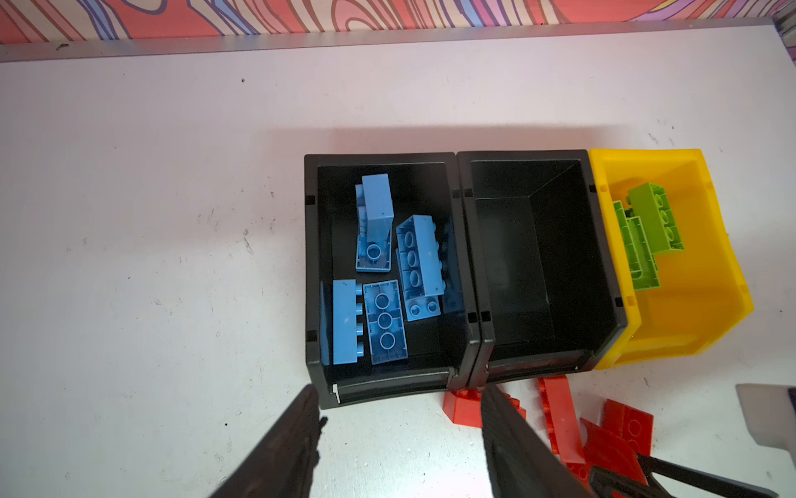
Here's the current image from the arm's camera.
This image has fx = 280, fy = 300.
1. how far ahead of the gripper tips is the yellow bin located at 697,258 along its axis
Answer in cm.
17.8 centimetres
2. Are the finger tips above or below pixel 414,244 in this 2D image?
below
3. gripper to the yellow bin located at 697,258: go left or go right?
right
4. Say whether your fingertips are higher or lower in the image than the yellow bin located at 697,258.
lower
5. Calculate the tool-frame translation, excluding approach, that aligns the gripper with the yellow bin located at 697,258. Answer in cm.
right by 29.7 centimetres, down by 4.8 centimetres
